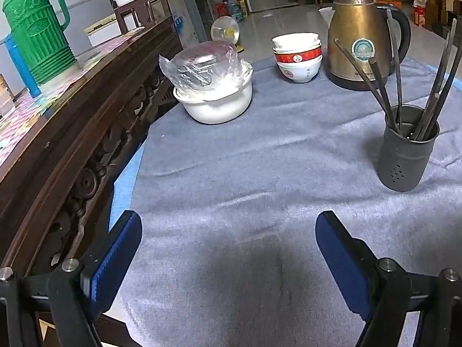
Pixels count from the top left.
Input: Width across the plastic bag @ (207, 71), please. Measure in cm. Answer in JSON.
Output: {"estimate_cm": 14.5}
Input: Quick one: depth of the grey utensil holder? Measure in cm. Answer in JSON.
Output: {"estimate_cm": 26.2}
Input: Estimate the camera's range to the plastic bag @ (207, 71). Measure in cm. Answer in JSON.
Output: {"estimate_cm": 47.0}
Input: Identify the one closer to the camera: the white dish @ (300, 71) or the brass-coloured electric kettle. Answer in JSON.
Output: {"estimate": "brass-coloured electric kettle"}
